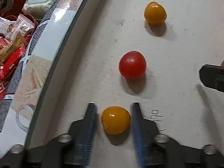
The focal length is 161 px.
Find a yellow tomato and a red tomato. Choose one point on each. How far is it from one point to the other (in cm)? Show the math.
Yellow tomato: at (115, 120), depth ≈ 11.1 cm
Red tomato: at (132, 64), depth ≈ 12.1 cm
Gap across the image ≈ 4.1 cm
Depth gap = 12.1 - 11.1 = 1.0 cm
Total distance = √(gap across the image² + depth gap²) = √(4.1² + 1.0²) = 4.2 cm
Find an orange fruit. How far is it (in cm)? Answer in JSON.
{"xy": [154, 13], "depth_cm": 13.8}
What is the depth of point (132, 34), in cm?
15.2
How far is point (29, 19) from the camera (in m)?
0.349
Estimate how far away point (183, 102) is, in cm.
12.9
